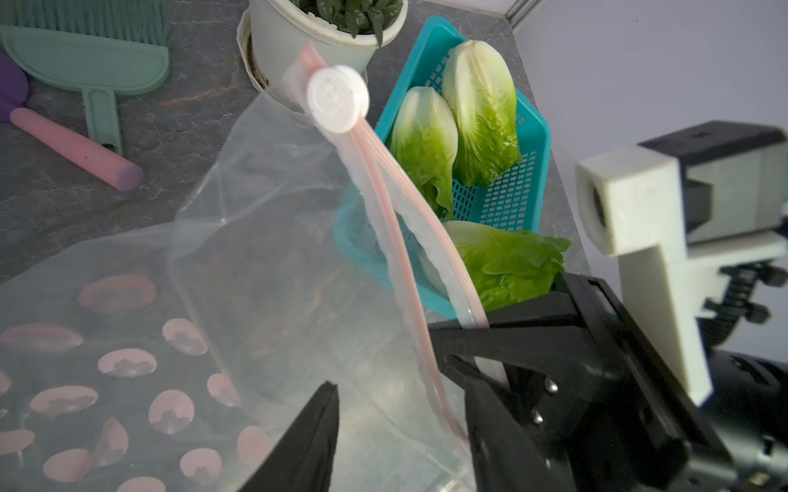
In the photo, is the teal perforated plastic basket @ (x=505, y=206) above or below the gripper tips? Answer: Above.
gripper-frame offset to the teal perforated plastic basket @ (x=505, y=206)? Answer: Right 173 mm, down 64 mm, forward 360 mm.
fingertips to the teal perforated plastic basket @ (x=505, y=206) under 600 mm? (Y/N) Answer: Y.
